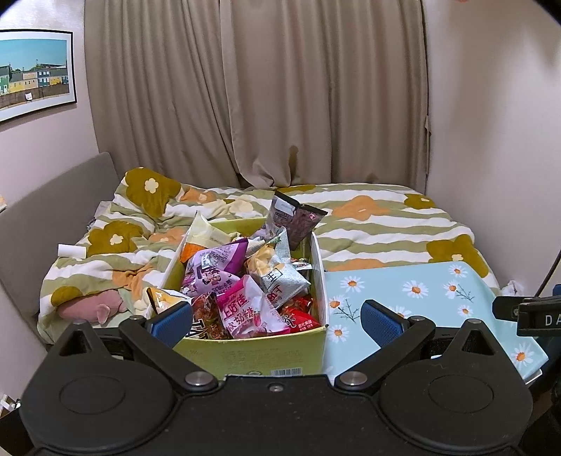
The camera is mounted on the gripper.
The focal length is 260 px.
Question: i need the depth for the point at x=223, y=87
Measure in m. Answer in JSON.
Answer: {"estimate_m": 1.24}

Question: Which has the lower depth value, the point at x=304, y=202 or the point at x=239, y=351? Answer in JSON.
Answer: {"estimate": "point at x=239, y=351"}

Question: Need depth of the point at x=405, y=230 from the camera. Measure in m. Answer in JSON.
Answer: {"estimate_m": 1.03}

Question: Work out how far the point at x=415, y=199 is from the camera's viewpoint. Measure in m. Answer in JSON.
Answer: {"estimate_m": 1.26}

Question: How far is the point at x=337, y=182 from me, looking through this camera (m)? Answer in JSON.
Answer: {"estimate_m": 1.63}

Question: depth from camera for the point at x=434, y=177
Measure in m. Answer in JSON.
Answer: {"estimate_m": 1.39}

